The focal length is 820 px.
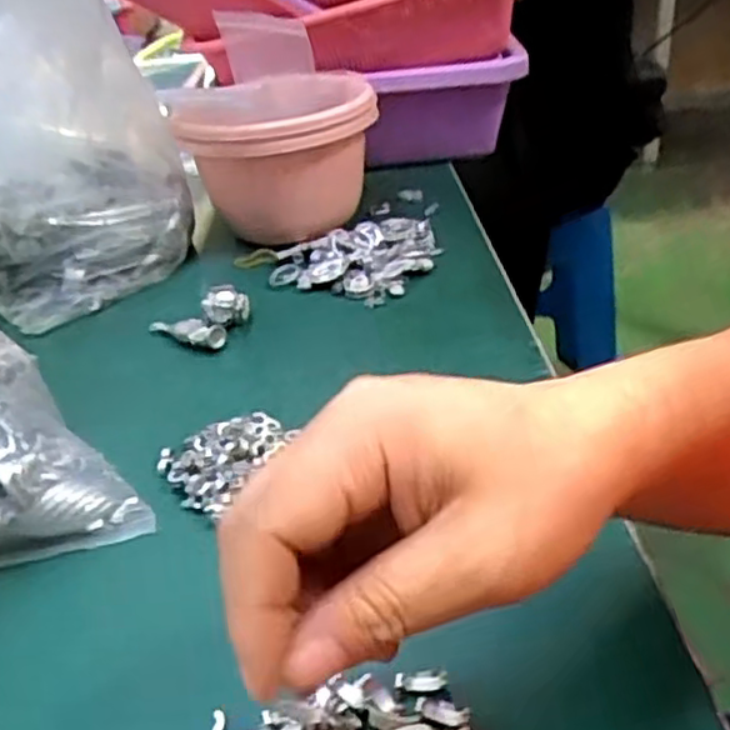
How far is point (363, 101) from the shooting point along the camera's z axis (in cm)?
57.9

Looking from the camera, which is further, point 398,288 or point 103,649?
point 398,288

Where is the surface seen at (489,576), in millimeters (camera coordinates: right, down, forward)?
(30, 51, 195)

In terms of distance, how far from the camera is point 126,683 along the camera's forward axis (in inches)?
11.92

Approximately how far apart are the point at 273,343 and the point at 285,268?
0.091 metres

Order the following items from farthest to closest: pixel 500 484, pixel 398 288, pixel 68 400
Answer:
pixel 398 288 > pixel 68 400 > pixel 500 484

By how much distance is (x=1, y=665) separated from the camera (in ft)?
1.028

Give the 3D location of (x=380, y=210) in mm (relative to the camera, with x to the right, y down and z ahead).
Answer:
(13, -124, 662)

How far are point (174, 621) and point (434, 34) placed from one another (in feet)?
1.728

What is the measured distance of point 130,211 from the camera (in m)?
0.575

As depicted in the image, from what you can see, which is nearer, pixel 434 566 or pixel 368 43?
pixel 434 566

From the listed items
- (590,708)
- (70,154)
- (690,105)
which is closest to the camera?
(590,708)

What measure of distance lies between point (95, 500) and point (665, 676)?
244mm

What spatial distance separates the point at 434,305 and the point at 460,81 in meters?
0.268

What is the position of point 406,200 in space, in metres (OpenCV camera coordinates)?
(0.034, -0.135, 0.675)

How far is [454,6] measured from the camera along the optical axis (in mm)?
657

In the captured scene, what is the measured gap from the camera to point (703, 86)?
2.544 metres

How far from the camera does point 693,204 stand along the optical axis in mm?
2275

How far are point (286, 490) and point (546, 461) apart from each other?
64 mm

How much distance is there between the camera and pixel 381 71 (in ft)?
2.238

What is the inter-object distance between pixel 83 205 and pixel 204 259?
0.100 meters

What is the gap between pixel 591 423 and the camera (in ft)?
0.697

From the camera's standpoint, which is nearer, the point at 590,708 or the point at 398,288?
the point at 590,708
